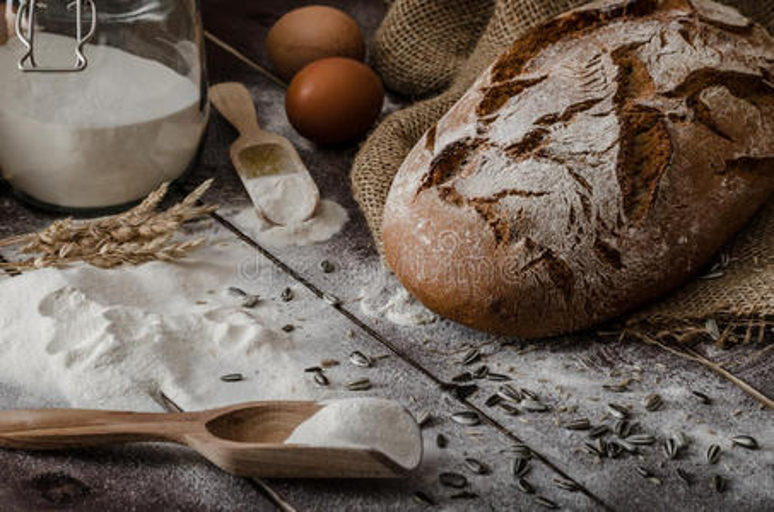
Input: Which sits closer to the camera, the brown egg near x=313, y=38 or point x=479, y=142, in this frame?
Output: Point x=479, y=142.
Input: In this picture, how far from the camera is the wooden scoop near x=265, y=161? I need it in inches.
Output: 32.4 in.
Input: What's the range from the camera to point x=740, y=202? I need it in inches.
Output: 28.4 in.
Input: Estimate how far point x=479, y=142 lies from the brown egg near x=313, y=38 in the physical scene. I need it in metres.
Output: 0.213 m.
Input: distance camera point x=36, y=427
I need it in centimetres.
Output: 63.4 cm.
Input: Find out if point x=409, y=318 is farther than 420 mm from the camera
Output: Yes.
